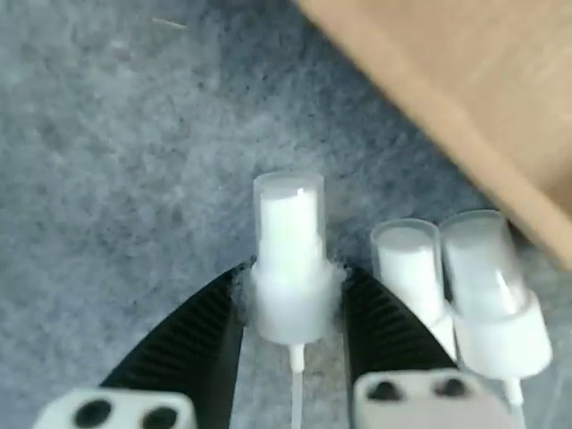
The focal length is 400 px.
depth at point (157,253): 11.8 centimetres
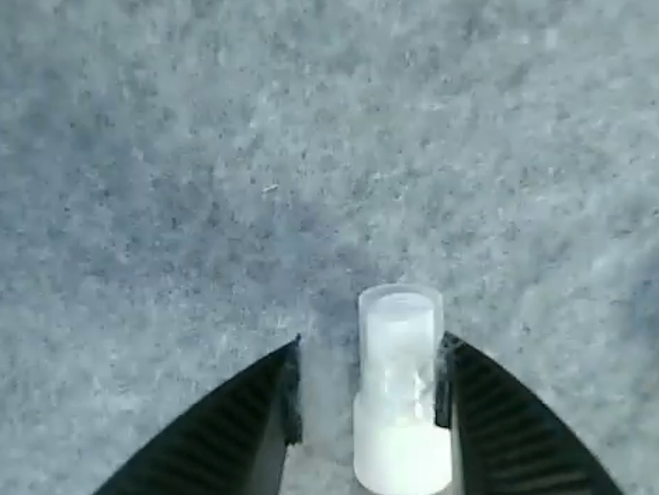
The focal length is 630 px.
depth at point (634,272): 13.5 centimetres
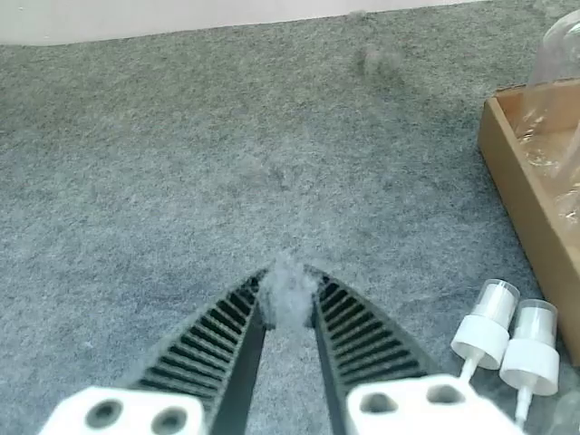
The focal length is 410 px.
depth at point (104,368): 24.1 centimetres
